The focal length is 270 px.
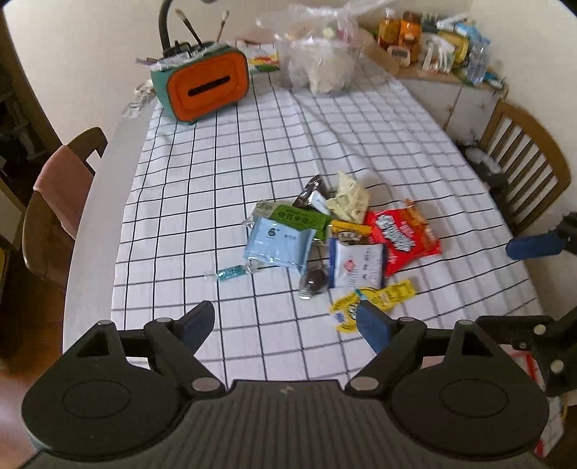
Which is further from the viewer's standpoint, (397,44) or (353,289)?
(397,44)

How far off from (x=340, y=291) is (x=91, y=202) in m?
0.48

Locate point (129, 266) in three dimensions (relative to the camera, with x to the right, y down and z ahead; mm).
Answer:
(-234, 39, 357)

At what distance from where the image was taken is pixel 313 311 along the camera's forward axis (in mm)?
324

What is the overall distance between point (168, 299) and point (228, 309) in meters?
0.08

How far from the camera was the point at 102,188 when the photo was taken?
1.466 ft

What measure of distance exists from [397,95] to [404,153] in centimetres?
26.1

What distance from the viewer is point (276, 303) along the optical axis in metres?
0.33

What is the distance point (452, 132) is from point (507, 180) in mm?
316

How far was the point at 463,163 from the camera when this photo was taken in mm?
463

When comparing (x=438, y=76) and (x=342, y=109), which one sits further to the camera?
(x=438, y=76)

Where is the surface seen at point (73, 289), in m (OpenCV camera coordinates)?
(-0.346, 0.079, 0.336)

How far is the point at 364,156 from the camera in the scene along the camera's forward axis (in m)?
0.47

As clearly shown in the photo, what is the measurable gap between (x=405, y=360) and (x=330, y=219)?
1.021ft

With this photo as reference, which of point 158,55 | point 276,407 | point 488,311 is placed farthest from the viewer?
point 158,55

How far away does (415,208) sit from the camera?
13.73 inches

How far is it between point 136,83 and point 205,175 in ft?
2.20

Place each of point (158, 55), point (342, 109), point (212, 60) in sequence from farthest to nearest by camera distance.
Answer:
point (158, 55) → point (342, 109) → point (212, 60)

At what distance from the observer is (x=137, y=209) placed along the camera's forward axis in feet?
1.35

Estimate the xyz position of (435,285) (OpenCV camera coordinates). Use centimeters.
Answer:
(21.0, 6.2, 33.4)

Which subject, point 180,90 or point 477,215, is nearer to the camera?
point 477,215

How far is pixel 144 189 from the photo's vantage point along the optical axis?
435 mm
